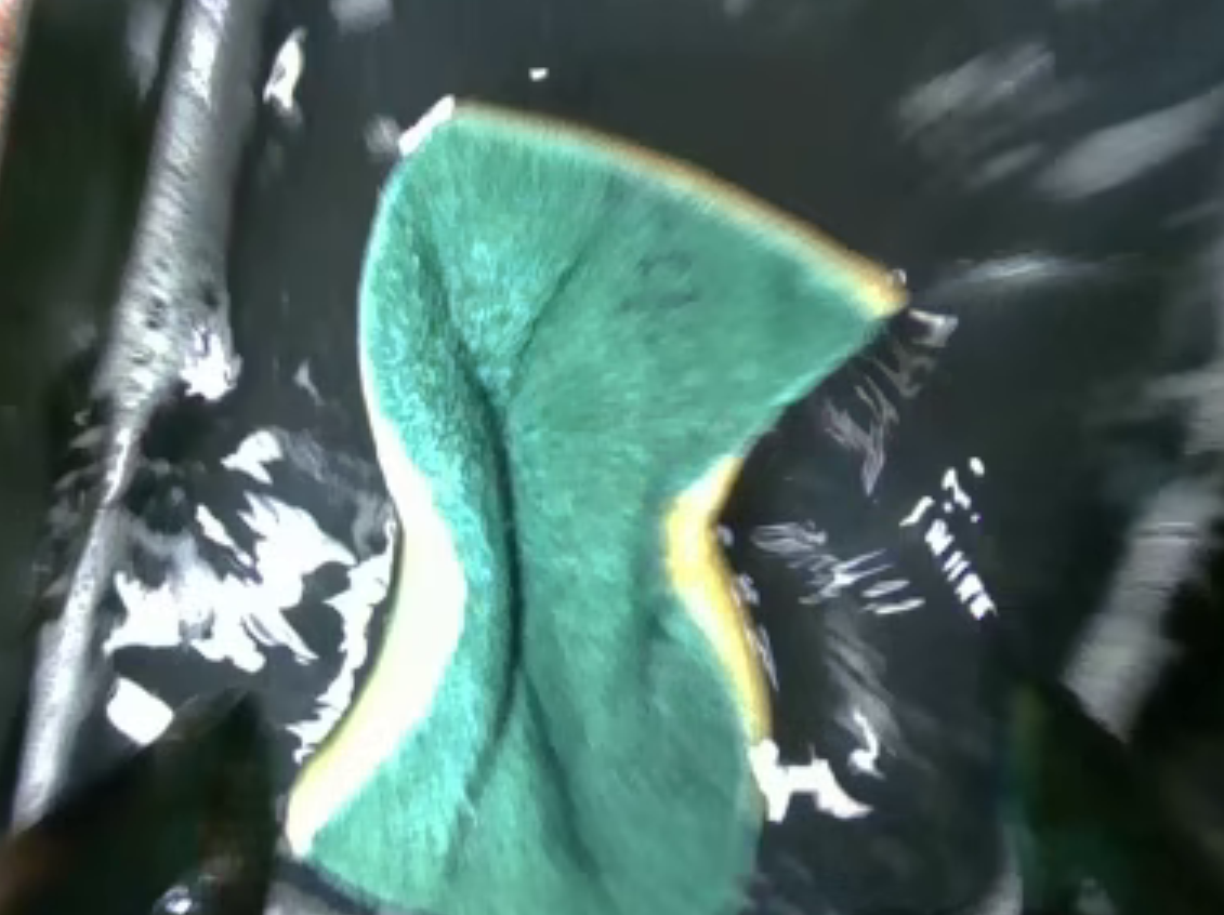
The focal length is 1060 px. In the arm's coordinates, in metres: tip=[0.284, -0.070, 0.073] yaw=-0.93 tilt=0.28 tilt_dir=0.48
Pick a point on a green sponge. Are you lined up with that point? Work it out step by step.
Green sponge: pixel (608, 313)
Spot straight below the gripper: (619, 543)
Error right in the picture ≈ -0.002 m
Error up in the picture ≈ 0.033 m
Picture right, in the arm's axes = (cos(yaw), sin(yaw)) = (cos(-0.93), sin(-0.93)) = (0.598, -0.802)
Picture up, in the arm's axes = (-sin(yaw), cos(yaw)) = (0.802, 0.598)
Move = error right × picture right + error up × picture up = -0.002 × (0.598, -0.802) + 0.033 × (0.802, 0.598) = (0.025, 0.021) m
New position = tip + move = (0.284, -0.070) + (0.025, 0.021) = (0.309, -0.049) m
Length of the move = √(0.025² + 0.021²) = 0.033 m
Lined up (within 0.02 m)? 0.033 ≥ 0.02, so no
